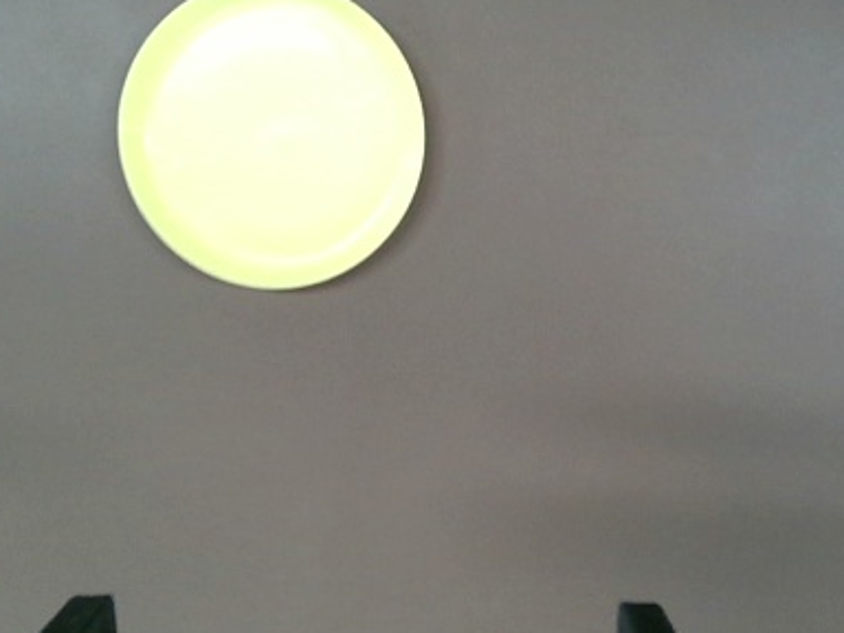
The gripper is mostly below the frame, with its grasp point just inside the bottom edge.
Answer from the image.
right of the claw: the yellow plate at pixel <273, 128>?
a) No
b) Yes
a) No
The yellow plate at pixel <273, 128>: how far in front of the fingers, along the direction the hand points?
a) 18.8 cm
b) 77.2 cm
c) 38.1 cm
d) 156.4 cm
c) 38.1 cm
